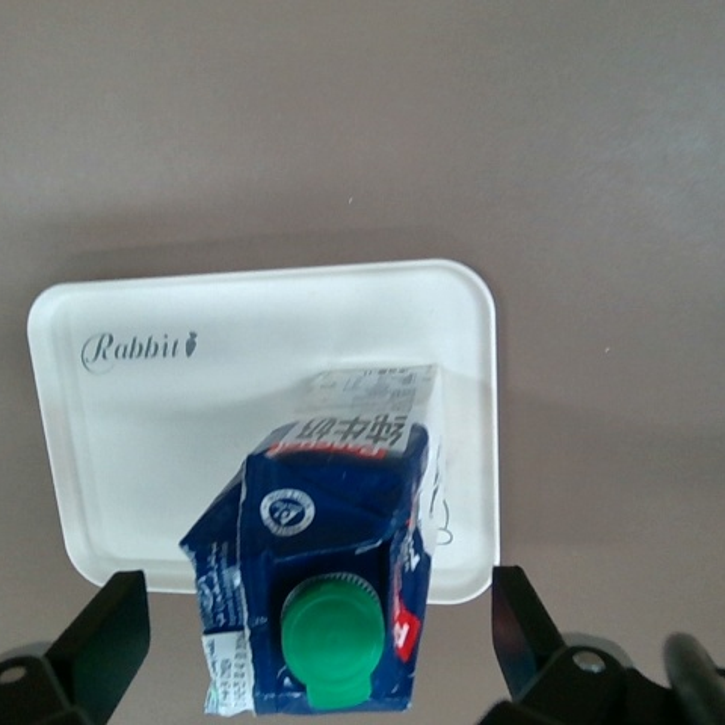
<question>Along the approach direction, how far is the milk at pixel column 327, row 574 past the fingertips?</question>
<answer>The milk at pixel column 327, row 574 is 1.3 cm ahead.</answer>
